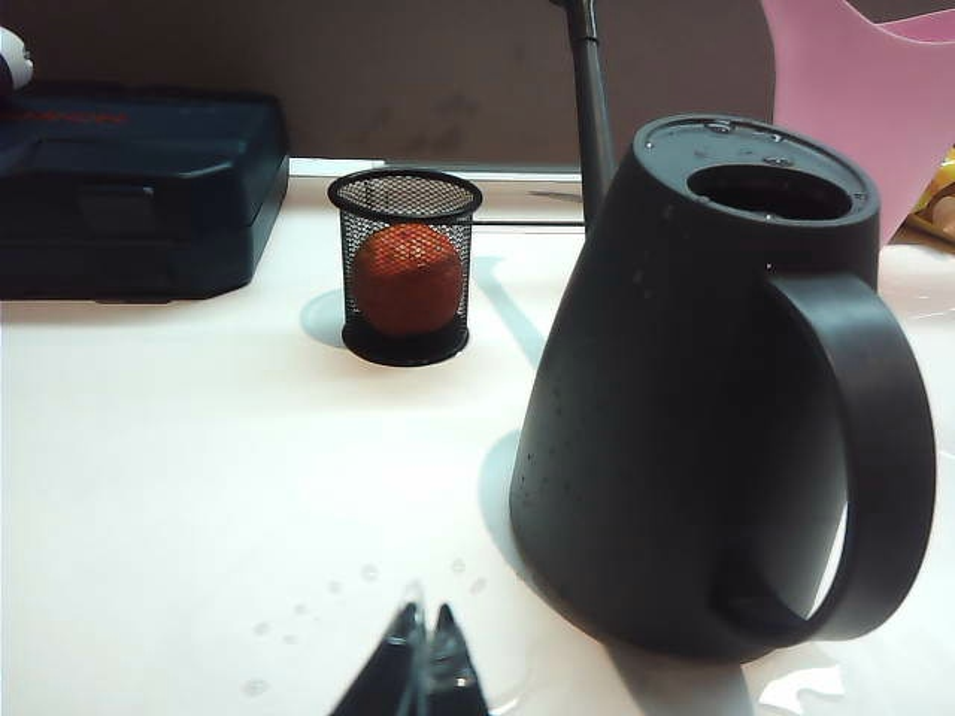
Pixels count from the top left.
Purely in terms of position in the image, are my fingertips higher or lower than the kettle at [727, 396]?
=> In the image, the fingertips appear lower than the kettle at [727, 396].
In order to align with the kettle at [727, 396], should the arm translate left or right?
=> Right, judging by the image.
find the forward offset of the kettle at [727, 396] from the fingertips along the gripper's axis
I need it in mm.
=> 108 millimeters or so.
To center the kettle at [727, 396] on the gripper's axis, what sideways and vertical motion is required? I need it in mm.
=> The gripper should go 79 millimeters right and 29 millimeters down.
